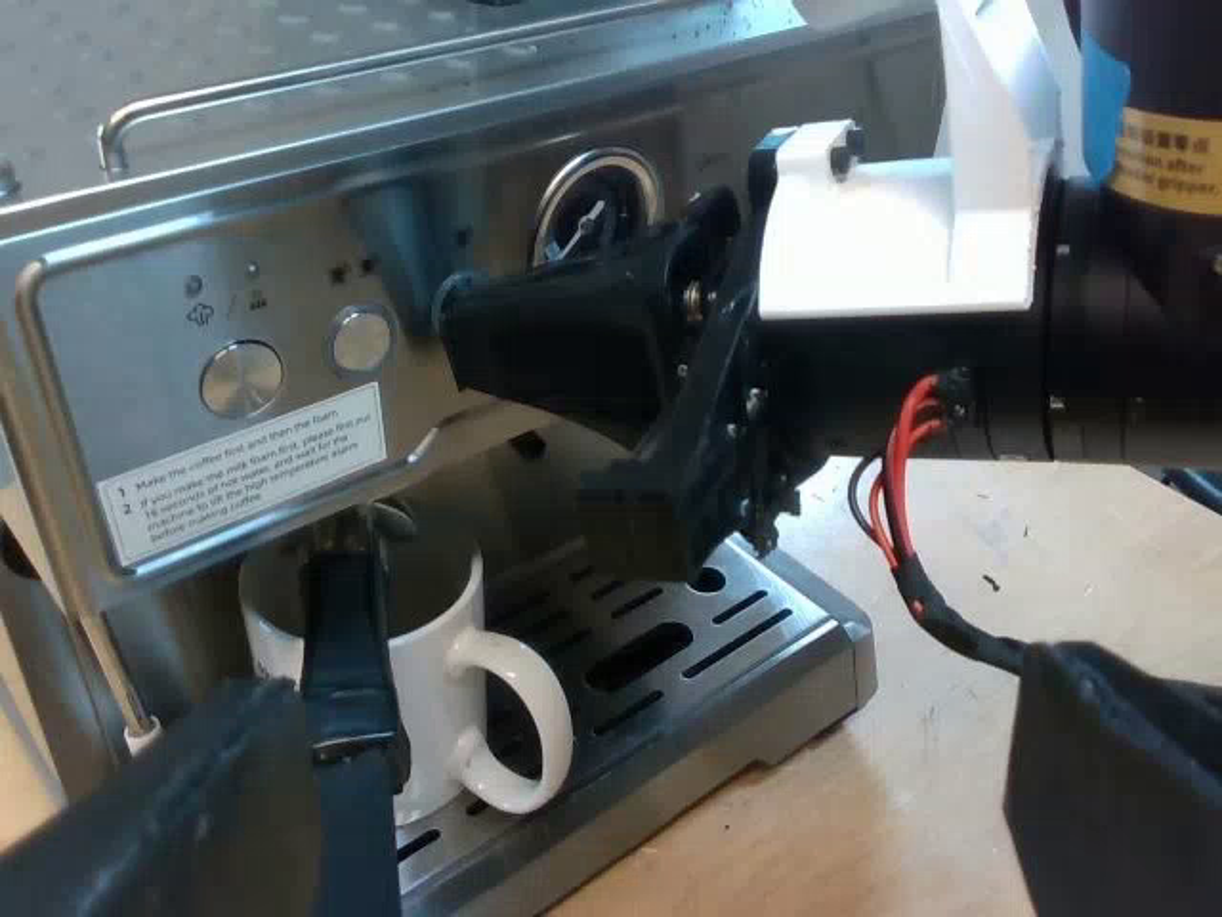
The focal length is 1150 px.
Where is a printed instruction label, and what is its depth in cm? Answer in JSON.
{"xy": [222, 482], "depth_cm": 27.2}
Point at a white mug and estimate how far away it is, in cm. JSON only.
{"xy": [443, 648], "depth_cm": 38.1}
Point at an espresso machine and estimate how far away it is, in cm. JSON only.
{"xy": [231, 258], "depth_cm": 24.6}
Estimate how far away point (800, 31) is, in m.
0.329
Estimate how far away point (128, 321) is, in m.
0.238
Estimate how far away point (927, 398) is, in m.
0.216
